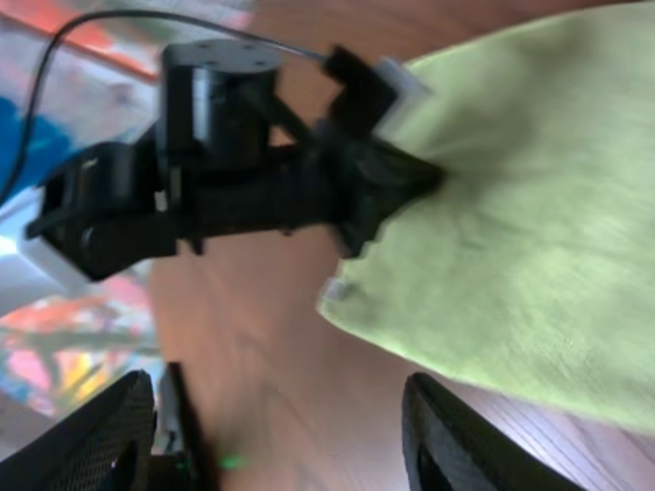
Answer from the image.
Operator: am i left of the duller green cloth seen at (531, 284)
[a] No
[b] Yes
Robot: b
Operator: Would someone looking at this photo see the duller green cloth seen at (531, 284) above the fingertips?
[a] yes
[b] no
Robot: a
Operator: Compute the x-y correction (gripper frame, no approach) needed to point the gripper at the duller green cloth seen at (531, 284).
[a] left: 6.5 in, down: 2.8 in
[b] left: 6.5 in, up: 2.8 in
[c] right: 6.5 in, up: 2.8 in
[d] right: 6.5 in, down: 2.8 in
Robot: d
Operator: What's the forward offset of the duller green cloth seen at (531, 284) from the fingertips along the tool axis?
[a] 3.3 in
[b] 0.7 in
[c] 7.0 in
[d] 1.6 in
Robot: c
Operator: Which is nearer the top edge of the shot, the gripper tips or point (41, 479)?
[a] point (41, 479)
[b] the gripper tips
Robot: b
